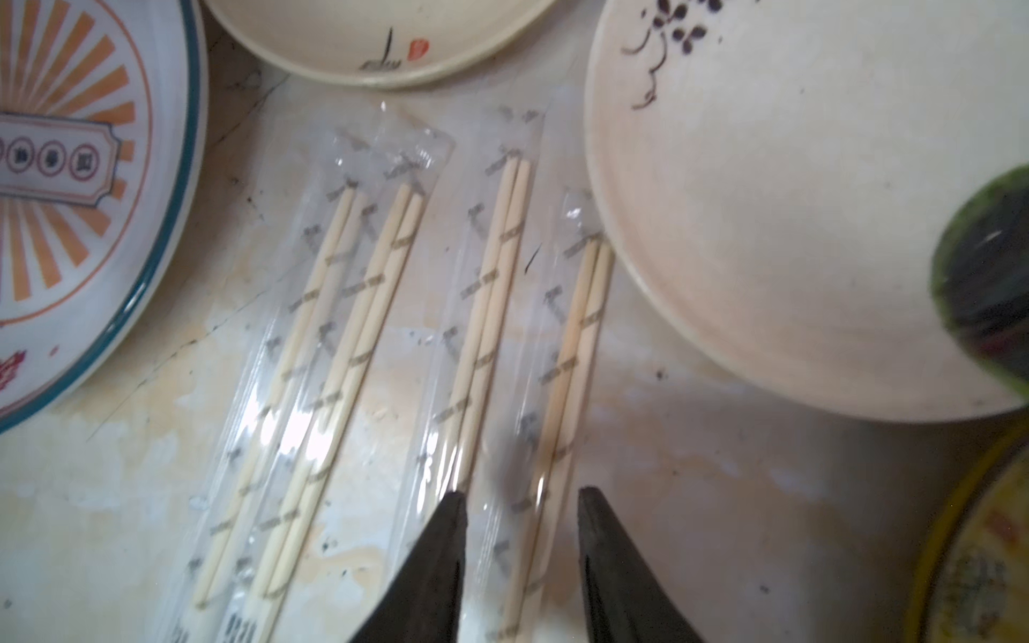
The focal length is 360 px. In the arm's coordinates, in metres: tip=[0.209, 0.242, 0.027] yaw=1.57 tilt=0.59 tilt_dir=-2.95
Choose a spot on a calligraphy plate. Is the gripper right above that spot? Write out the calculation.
Calligraphy plate: at (102, 63)
Where the gripper would land: (527, 493)
Offset right in the picture ≈ -0.157 m
Offset up in the picture ≈ 0.139 m
Picture right, in the arm's axes = (cos(yaw), sin(yaw)) = (cos(1.57), sin(1.57)) = (0.001, 1.000)
Picture up, in the arm's axes = (-sin(yaw), cos(yaw)) = (-1.000, 0.001)
Move = offset right × picture right + offset up × picture up = -0.157 × (0.001, 1.000) + 0.139 × (-1.000, 0.001) = (-0.139, -0.157) m
Goal = tip + move = (0.209, 0.242) + (-0.139, -0.157) = (0.070, 0.085) m
Distance to move = √((-0.139)² + (-0.157)²) = 0.210 m
Lined up (within 0.02 m)? 0.210 ≥ 0.02, so no
